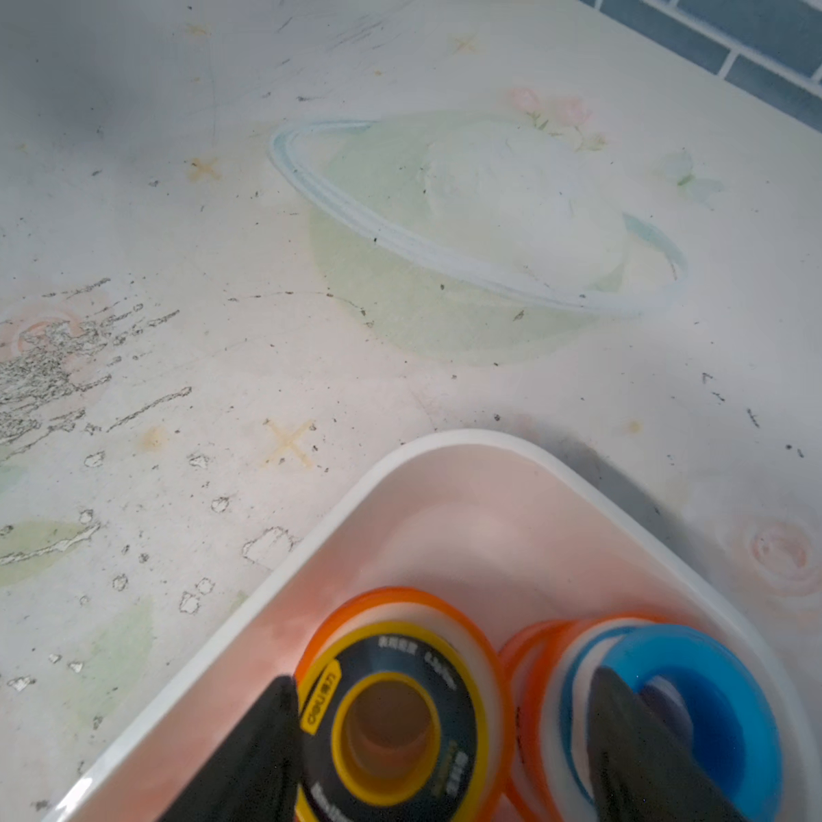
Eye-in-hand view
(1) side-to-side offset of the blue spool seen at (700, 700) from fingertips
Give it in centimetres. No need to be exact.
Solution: 8 to the right
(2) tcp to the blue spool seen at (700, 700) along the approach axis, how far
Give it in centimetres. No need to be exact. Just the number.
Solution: 3
